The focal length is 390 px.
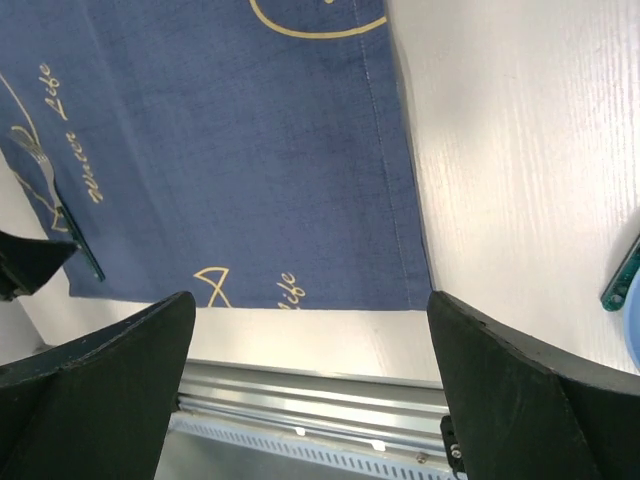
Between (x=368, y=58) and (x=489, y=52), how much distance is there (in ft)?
0.259

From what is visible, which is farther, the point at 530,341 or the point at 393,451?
the point at 393,451

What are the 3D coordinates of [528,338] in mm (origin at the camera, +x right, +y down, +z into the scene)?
(51, 23, 95)

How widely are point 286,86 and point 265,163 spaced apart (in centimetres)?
7.0

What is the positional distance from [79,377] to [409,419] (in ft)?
1.303

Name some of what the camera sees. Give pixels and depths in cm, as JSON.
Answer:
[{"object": "fork", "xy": [63, 212], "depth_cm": 51.4}, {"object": "mat", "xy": [230, 150], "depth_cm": 35.8}]

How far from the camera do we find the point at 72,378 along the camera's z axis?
7.4 cm

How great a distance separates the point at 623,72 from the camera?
0.723 ft

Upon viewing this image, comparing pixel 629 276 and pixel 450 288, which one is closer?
pixel 629 276

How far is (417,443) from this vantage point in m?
0.420

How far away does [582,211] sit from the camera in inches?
10.23

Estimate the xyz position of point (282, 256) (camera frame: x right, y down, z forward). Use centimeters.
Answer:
(-3.7, 1.3, 38.7)

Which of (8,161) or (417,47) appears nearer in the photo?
(417,47)

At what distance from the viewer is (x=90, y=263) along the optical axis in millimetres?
537

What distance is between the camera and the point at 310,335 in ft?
1.383

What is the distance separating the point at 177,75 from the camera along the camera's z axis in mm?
348

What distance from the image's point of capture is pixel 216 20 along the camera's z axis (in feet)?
1.013

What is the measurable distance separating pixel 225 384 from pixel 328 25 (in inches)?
17.78
